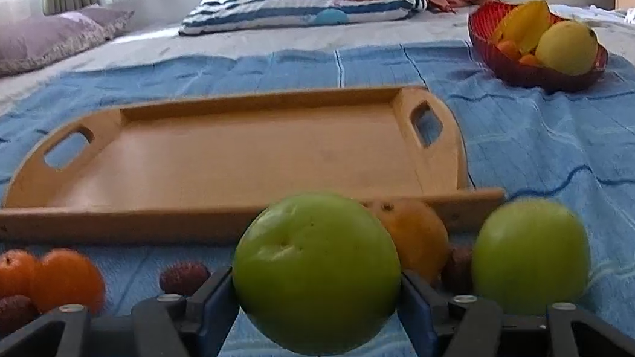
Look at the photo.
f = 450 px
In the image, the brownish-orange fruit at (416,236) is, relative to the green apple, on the right.
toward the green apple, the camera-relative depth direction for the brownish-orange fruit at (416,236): closer
